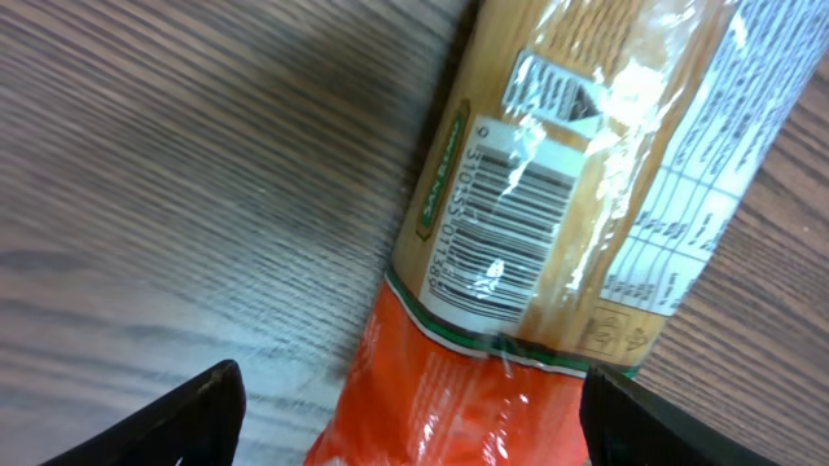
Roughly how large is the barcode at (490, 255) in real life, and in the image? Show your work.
Physical span ≈ 3.8 cm
Opposite edges: (471, 312), (524, 160)
Span in the image = √((524 - 471)² + (312 - 160)²) = 161 px
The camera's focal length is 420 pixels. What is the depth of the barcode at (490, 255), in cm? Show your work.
Distance from the camera = focal length · physical span / span in the image = 420 · 3.8 / 161 = 9.9 cm
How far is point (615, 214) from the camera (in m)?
0.100
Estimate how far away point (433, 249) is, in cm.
10.5
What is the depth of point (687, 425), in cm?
6.5
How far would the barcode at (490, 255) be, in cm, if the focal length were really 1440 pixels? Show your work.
Distance from the camera = focal length · physical span / span in the image = 1440 · 3.8 / 161 = 34.0 cm
